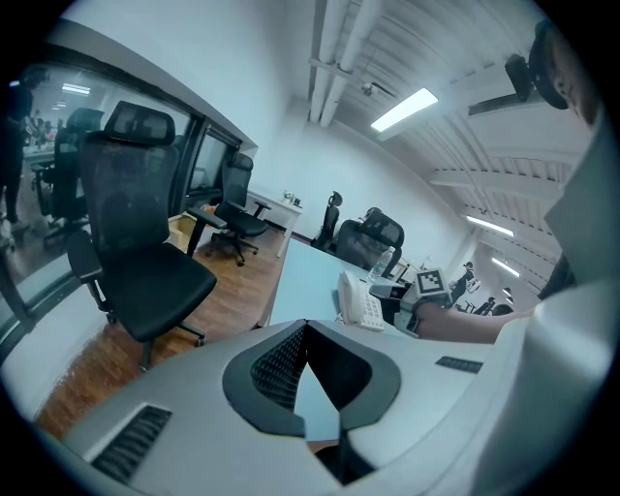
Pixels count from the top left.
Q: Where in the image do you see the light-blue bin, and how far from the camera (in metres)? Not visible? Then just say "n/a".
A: n/a
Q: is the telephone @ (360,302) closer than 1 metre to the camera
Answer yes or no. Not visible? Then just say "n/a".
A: Yes.
